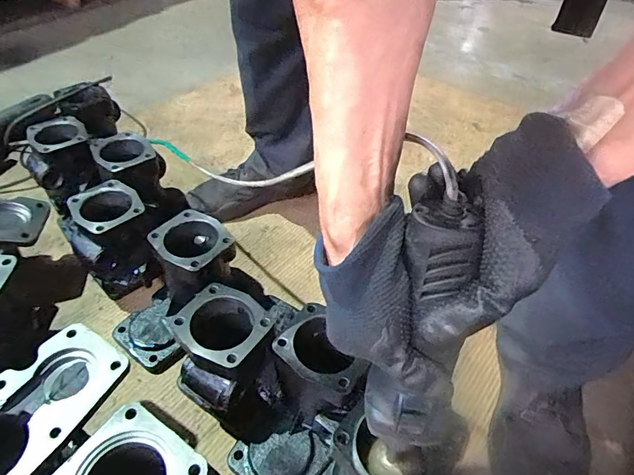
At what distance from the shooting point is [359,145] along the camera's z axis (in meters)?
0.271

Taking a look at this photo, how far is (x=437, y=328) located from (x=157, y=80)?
3.843 feet

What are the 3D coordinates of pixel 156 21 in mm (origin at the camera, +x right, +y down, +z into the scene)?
(-515, -696, 1405)

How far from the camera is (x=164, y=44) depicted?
1.327 m

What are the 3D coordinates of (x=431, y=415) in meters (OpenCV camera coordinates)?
(0.086, 0.134, 0.337)

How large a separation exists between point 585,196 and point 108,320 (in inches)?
24.27

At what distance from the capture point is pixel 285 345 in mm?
486

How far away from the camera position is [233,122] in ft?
3.366

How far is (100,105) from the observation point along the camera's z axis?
845mm

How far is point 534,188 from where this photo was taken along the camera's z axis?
0.240 metres

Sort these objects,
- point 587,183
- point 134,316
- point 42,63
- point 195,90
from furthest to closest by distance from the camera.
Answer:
point 42,63 > point 195,90 > point 134,316 > point 587,183

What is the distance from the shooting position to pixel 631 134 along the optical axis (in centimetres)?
23.0

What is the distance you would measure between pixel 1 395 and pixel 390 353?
39.7cm

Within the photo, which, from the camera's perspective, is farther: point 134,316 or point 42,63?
point 42,63

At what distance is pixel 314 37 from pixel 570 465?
51.2 cm

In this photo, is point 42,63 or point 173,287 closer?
point 173,287

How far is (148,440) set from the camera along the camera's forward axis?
41.0 cm

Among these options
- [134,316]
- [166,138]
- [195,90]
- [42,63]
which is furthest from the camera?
[42,63]

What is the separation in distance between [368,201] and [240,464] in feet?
1.257

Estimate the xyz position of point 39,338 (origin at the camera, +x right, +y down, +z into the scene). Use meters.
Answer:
(-0.382, 0.140, 0.606)

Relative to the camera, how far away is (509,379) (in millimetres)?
562

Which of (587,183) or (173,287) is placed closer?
(587,183)

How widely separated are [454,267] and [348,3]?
6.50 inches
